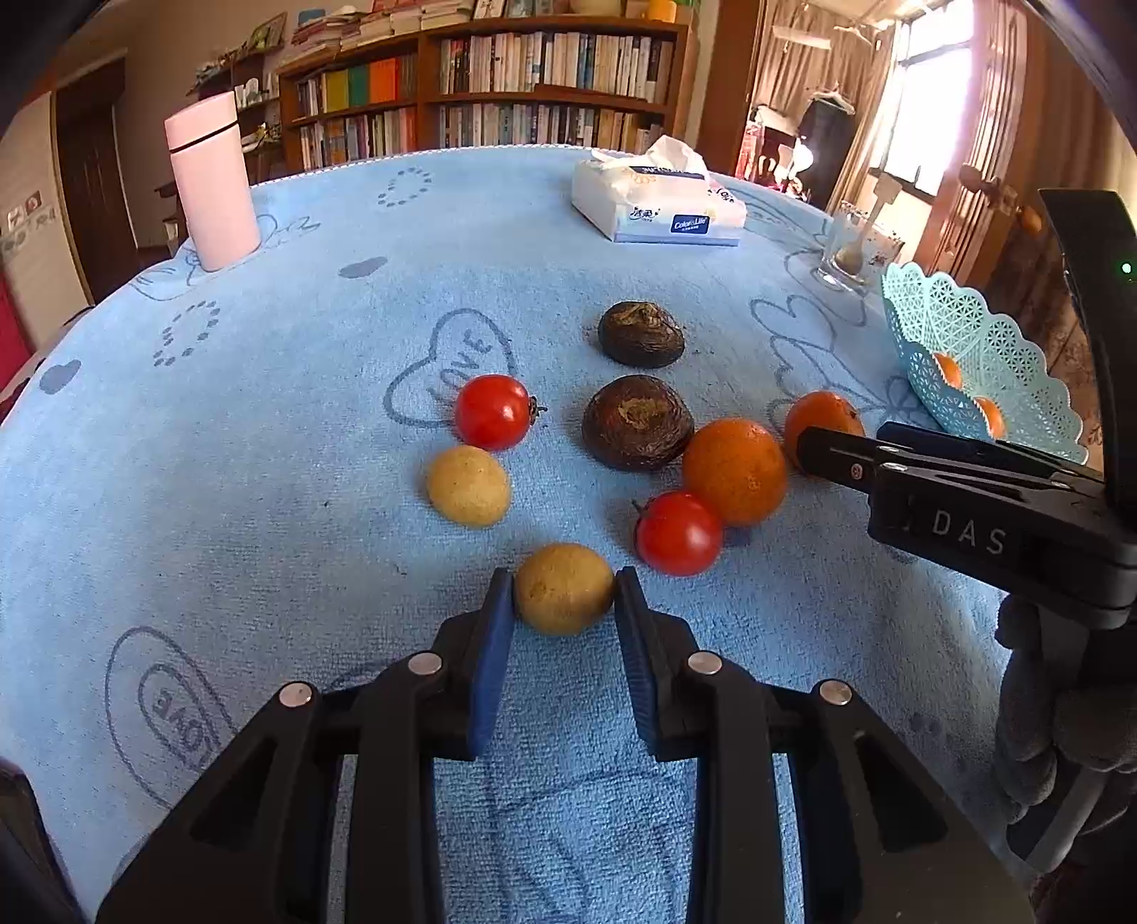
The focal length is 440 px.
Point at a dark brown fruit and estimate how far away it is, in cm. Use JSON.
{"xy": [637, 421], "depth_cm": 15.5}
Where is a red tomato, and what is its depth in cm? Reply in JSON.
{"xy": [676, 531], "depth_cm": 12.8}
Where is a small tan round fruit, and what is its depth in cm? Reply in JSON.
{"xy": [562, 588], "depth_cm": 10.9}
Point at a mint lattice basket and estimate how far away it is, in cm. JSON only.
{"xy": [922, 332], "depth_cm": 25.8}
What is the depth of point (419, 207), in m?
0.31
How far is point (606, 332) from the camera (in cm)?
19.8
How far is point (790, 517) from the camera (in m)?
0.16
